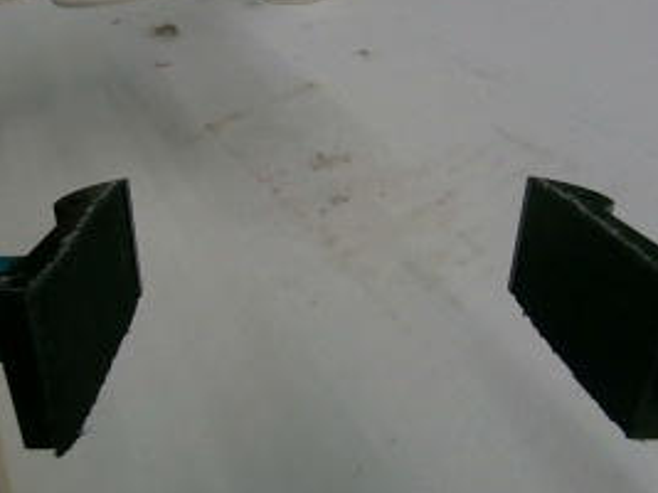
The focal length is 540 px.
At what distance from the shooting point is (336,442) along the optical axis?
0.172m

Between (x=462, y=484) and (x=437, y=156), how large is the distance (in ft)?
0.520

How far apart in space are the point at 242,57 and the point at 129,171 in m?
0.128

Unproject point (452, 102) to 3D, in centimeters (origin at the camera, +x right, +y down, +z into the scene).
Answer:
(6.8, -8.0, 30.4)

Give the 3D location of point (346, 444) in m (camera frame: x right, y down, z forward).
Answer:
(0.005, 0.063, 0.172)

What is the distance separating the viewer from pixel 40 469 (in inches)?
6.61

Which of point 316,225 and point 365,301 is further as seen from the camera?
point 316,225

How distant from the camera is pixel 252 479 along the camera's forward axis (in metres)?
0.165

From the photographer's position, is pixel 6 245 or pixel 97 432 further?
pixel 6 245

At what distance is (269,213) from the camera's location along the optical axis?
0.812 feet

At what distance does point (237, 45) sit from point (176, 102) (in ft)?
0.254

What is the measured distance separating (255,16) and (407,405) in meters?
0.329

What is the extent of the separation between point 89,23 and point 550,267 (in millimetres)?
427

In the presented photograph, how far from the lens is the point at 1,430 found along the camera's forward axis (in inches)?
6.99

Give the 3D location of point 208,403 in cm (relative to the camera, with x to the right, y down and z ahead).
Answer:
(-4.2, 5.4, 18.3)

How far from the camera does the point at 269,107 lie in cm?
31.1

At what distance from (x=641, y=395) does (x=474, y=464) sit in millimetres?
94

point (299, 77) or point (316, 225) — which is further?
point (299, 77)

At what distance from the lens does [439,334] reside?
19.9cm

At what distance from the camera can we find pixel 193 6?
0.422 metres

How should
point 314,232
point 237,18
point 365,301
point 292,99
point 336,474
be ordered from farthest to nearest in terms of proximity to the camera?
point 237,18 → point 292,99 → point 314,232 → point 365,301 → point 336,474

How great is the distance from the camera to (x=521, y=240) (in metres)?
0.119

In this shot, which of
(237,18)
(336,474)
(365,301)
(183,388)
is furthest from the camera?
(237,18)
